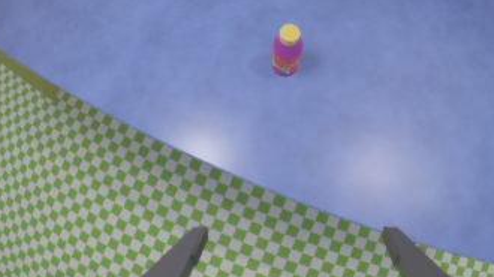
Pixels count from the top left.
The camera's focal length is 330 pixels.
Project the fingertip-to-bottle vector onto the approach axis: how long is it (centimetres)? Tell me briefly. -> Close to 36.8cm.
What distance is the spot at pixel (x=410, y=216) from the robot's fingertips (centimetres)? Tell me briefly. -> Looks like 42.7cm.
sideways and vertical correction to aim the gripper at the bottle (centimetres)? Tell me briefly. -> Just 1.3cm to the left and 7.1cm up.
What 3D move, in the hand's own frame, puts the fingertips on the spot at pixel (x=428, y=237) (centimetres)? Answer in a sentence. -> The move is 22.6cm to the right, 22.9cm down and 31.1cm forward.
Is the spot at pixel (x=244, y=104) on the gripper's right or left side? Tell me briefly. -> Easy: left.
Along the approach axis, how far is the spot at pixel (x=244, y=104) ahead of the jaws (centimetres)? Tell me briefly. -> Around 40.4cm forward.
